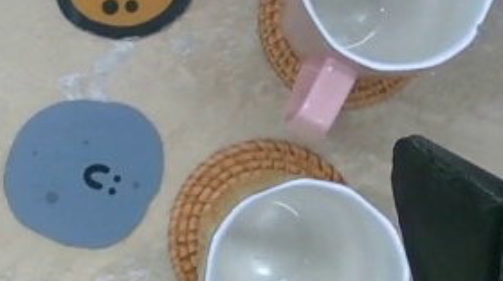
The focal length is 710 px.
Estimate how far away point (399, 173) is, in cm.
14.7
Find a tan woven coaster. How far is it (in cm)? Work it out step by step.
Pixel: (244, 168)
Edge pixels: (172, 260), (301, 148)
Apparent span = √((301 − 172)² + (260 − 148)²) = 171 px
Physical span ≈ 9.6 cm
Distance = focal length × physical span ÷ apparent span = 710 × 9.6 ÷ 171 = 39.9 cm
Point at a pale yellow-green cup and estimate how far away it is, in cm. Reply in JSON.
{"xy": [305, 276], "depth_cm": 37.7}
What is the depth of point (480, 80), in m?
0.409
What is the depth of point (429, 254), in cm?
12.7
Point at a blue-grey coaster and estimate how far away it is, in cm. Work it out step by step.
Pixel: (85, 163)
Edge pixels: (15, 142), (153, 197)
Apparent span = √((153 − 15)² + (197 − 142)²) = 149 px
Physical span ≈ 8.3 cm
Distance = focal length × physical span ÷ apparent span = 710 × 8.3 ÷ 149 = 39.6 cm
